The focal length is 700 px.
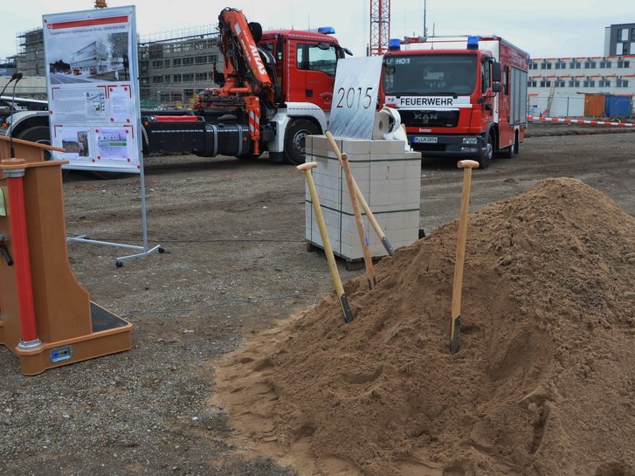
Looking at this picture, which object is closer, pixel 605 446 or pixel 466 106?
pixel 605 446

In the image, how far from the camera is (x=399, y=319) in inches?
161

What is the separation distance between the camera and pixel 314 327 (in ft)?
15.3

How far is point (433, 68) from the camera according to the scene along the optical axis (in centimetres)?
1584

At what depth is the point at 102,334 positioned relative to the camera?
4.78 metres

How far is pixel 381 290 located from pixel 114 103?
431 cm

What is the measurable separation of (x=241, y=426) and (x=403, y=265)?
1517 mm

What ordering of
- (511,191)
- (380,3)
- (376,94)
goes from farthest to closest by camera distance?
(380,3), (511,191), (376,94)

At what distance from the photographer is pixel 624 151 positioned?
71.1 feet

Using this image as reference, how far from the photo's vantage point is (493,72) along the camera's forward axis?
1582 centimetres

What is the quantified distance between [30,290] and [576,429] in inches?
129

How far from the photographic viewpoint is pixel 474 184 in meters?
13.9

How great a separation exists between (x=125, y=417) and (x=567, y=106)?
49.1 metres

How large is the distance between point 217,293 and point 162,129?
9.05 meters

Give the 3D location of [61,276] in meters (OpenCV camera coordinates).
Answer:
(-1.67, 0.25, 4.57)

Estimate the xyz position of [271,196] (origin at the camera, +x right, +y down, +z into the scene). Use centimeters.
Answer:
(-82, -72, 1232)

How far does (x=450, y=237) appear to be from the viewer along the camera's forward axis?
4.39 meters

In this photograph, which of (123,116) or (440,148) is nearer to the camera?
(123,116)

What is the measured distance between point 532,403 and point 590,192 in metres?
1.68

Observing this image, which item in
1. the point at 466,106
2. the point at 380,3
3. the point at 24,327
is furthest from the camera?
the point at 380,3

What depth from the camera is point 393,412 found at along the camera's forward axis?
353 cm

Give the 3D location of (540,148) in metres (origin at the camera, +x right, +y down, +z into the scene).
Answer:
(7.54, -3.04, 23.64)

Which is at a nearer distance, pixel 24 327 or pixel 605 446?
pixel 605 446
